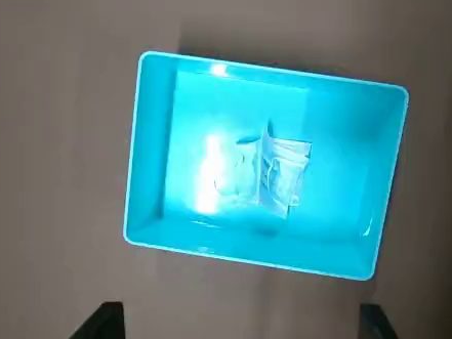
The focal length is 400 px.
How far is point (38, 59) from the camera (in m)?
0.576
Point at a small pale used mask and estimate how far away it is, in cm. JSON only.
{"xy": [268, 170], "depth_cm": 57.8}
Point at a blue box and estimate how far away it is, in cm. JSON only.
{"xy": [254, 252], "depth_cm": 52.8}
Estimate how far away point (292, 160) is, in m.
0.578
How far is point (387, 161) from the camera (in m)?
0.493
